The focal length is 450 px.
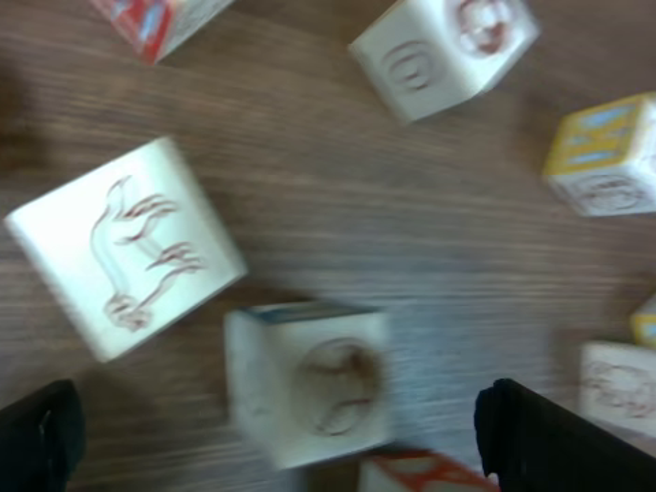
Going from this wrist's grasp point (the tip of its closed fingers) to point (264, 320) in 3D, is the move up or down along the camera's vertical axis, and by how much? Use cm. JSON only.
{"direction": "up", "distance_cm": 1.7}

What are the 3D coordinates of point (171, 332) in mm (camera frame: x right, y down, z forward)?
(-41, 23, 112)

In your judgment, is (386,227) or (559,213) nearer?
(386,227)

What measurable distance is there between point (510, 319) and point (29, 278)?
0.159 metres

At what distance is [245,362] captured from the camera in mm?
107

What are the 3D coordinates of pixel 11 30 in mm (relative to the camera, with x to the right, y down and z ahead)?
(-74, -50, 96)

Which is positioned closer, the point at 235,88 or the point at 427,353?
the point at 235,88

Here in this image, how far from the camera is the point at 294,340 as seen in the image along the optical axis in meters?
0.094

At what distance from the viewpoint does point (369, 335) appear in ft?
0.338

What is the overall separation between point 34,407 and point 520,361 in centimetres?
16.1

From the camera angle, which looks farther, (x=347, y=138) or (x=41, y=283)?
(x=347, y=138)

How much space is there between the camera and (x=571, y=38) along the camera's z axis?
0.649 ft

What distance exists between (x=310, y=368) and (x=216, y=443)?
0.043 meters

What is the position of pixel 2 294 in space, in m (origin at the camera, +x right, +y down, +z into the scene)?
(-0.074, 0.011, 0.094)

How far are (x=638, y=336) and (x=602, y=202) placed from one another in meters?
0.069

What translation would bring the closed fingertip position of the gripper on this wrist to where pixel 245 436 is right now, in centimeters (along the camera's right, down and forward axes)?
(-1.3, 1.9, 2.6)

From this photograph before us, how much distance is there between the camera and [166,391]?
11.1 centimetres

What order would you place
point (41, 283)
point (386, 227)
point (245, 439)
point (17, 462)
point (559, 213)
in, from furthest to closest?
point (559, 213)
point (386, 227)
point (245, 439)
point (41, 283)
point (17, 462)

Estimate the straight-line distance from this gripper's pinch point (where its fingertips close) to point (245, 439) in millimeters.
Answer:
35

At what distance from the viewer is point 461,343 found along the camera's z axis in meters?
0.161

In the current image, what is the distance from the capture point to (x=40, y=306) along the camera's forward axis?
9.7 cm

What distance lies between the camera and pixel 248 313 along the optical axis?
0.368ft

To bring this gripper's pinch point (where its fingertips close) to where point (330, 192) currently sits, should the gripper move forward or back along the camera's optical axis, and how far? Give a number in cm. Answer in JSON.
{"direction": "forward", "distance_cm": 4.2}

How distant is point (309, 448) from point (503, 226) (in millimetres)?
117

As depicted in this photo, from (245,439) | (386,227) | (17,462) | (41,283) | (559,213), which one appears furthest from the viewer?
(559,213)

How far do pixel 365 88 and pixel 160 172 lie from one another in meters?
0.086

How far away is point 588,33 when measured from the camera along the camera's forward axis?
0.203 meters
